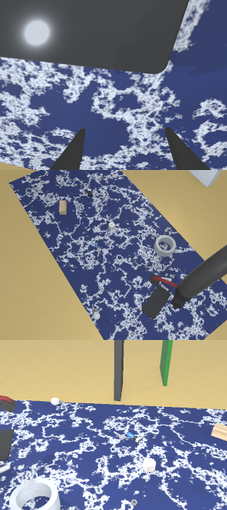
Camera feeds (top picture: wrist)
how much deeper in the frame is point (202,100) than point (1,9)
0.056 m
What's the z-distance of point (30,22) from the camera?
0.139 m
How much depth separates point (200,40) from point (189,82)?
0.026 m
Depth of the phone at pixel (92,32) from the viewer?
0.142 m
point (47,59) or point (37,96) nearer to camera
point (47,59)
